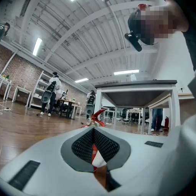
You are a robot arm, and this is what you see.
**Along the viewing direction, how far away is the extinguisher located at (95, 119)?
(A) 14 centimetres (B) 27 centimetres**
B

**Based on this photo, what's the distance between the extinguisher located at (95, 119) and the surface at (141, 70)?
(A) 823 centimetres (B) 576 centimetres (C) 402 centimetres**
C

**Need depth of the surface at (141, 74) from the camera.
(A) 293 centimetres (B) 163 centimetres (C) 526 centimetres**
A

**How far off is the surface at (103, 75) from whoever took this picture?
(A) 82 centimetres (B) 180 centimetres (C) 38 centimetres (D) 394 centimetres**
D

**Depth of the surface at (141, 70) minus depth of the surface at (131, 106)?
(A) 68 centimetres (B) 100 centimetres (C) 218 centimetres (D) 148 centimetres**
D

